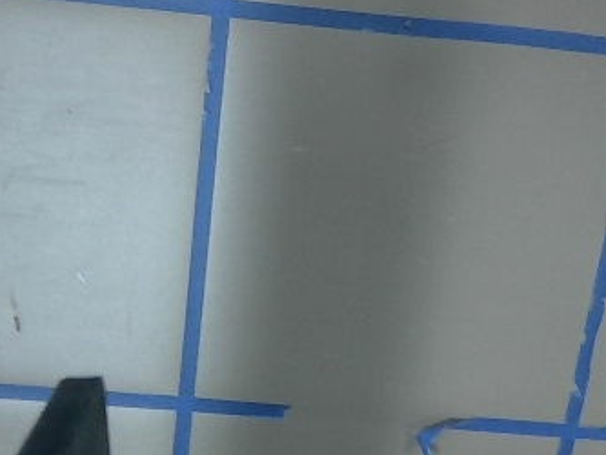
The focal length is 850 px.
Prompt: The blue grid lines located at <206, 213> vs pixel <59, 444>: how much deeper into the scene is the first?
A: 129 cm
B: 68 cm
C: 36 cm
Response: C

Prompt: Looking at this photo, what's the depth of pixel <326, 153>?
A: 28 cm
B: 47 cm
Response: B

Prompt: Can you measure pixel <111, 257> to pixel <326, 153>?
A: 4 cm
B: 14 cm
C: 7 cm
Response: B

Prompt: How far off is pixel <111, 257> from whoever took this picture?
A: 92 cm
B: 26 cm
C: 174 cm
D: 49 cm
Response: D

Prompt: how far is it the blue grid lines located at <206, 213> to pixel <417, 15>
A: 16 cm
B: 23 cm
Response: A

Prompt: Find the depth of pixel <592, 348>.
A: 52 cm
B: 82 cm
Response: A

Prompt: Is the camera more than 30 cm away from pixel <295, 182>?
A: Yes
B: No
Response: A

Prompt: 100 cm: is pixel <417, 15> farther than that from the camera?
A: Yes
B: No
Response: B

